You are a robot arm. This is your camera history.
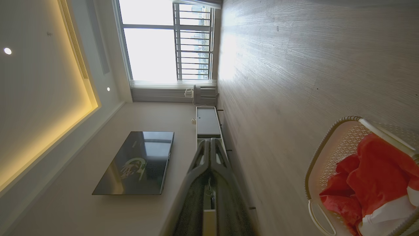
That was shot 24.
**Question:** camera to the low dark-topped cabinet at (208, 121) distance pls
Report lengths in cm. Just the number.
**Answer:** 241

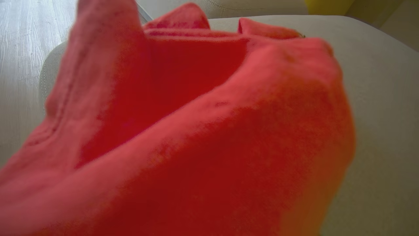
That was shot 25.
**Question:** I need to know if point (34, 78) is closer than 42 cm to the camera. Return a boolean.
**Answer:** False

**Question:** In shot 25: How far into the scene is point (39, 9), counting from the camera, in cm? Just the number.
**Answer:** 96

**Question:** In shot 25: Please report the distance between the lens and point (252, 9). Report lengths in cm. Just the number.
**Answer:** 52

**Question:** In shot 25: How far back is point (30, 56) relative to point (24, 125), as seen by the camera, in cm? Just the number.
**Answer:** 19

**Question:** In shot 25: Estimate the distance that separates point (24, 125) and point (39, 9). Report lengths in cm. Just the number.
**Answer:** 97

